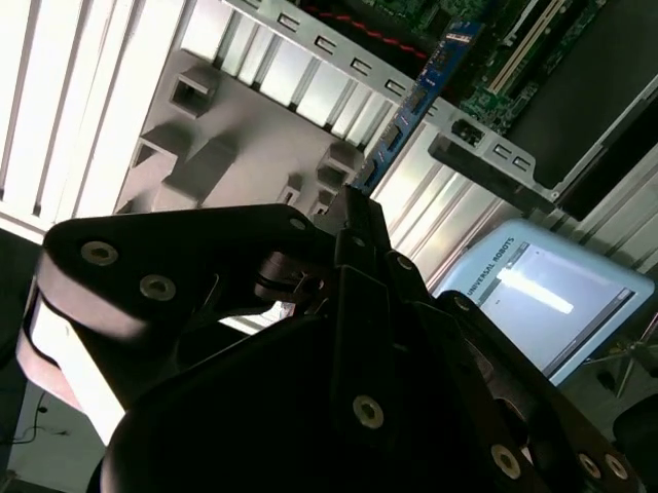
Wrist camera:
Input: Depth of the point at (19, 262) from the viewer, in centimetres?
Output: The point at (19, 262) sits about 145.4 centimetres away.
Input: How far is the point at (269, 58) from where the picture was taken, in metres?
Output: Depth: 0.375 metres.
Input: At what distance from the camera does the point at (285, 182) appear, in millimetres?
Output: Looks like 426 millimetres.
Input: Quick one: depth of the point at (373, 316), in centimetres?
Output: It's 9.1 centimetres away.
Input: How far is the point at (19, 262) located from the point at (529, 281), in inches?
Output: That's roughly 65.9 inches.
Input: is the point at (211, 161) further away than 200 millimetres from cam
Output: Yes.
